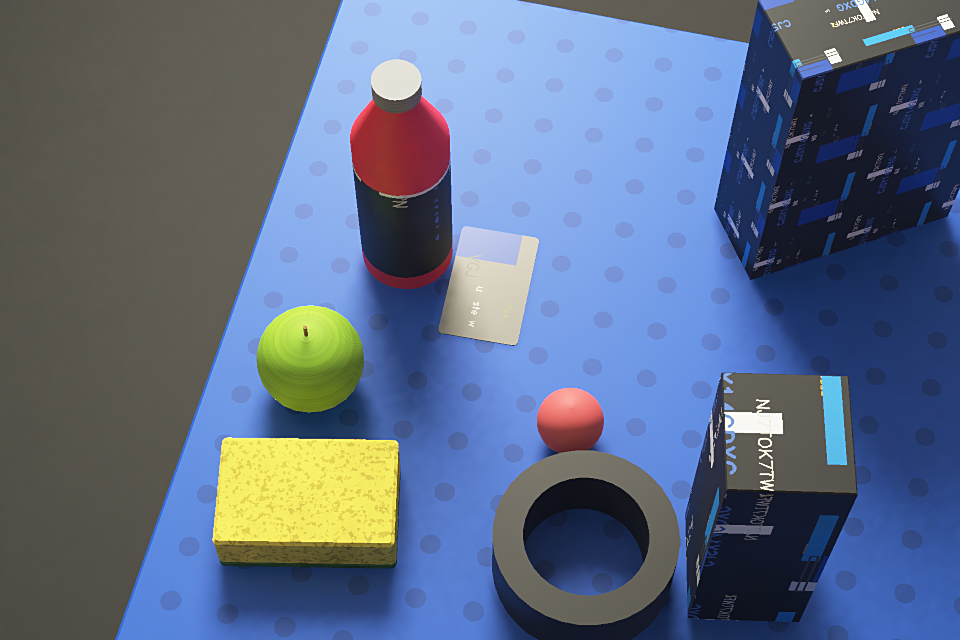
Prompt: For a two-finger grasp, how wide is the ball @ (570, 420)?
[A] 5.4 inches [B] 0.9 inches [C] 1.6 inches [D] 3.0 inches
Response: C

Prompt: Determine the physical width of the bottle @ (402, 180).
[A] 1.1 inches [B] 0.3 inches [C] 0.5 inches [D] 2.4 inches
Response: D

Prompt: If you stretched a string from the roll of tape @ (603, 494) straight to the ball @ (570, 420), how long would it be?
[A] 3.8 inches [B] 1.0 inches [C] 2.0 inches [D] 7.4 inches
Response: C

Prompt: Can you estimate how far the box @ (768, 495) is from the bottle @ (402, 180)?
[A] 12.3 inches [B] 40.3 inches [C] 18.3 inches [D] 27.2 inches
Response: A

